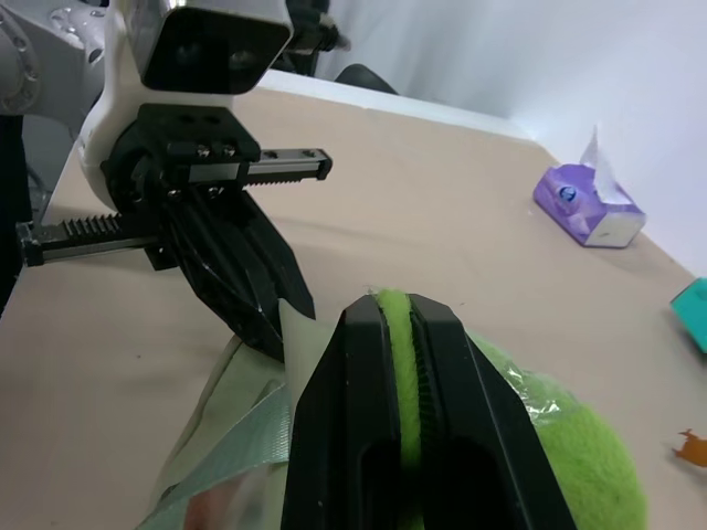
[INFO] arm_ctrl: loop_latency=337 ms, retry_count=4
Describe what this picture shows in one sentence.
A black gripper pinches something fuzzy and bright green while another robot arm's gripper holds pale fabric, above a beige table with a purple tissue pack near a white wall.
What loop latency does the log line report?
337 ms
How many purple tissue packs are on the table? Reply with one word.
One
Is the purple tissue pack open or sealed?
Open, with a tissue sticking out
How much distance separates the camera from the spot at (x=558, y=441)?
About 79 mm
